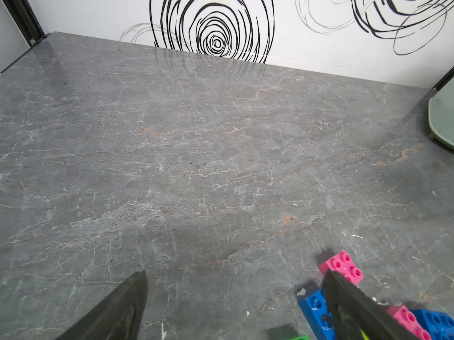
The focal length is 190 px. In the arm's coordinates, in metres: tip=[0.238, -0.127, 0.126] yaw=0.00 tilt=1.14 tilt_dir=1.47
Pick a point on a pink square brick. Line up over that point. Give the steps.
Pink square brick: pixel (340, 263)
Where the gripper would land: (209, 304)
Offset right in the picture ≈ 0.141 m
Offset up in the picture ≈ 0.036 m
Picture right, in the arm's axes = (cos(yaw), sin(yaw)) = (cos(0.00), sin(0.00)) = (1.000, 0.000)
Picture up, in the arm's axes = (-sin(yaw), cos(yaw)) = (0.000, 1.000)
Move = offset right × picture right + offset up × picture up = 0.141 × (1.000, 0.000) + 0.036 × (0.000, 1.000) = (0.141, 0.036) m
Goal = tip + move = (0.238, -0.127) + (0.141, 0.036) = (0.379, -0.091) m
Length of the move = √(0.141² + 0.036²) = 0.146 m
Lined up already (within 0.02 m)? 0.146 ≥ 0.02, so no
